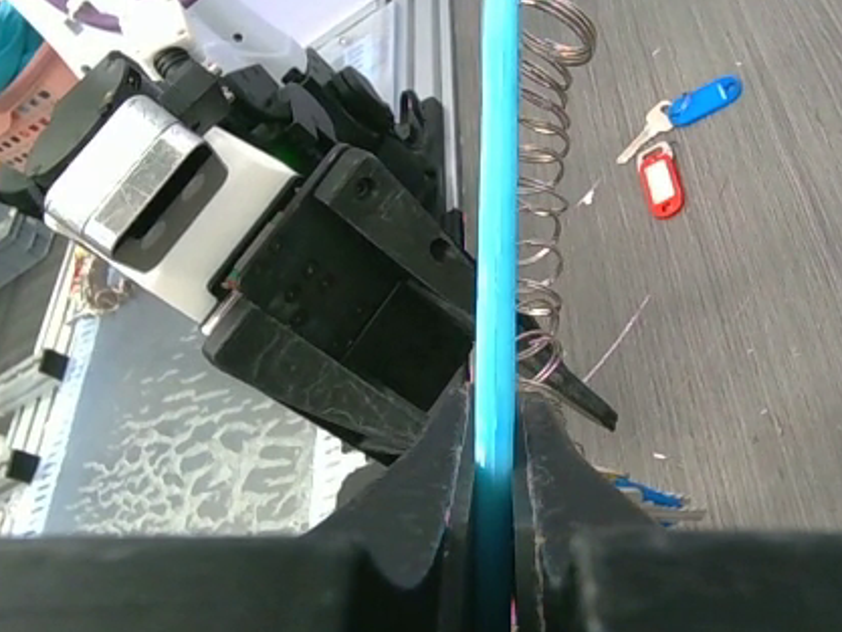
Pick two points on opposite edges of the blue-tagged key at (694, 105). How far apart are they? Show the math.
Real span ~ 4.8 cm
Opposite edges: (669, 118), (739, 83)
Span in pixels = sqrt((739 - 669)**2 + (118 - 83)**2) = 78 px
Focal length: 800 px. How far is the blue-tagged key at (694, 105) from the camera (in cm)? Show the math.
Depth = focal length * real span / span in pixels = 800 * 4.8 / 78 = 49.2 cm
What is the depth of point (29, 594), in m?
0.033
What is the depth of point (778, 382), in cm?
39.2
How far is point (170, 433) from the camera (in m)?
0.661
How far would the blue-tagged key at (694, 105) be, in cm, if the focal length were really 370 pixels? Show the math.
Depth = focal length * real span / span in pixels = 370 * 4.8 / 78 = 22.8 cm
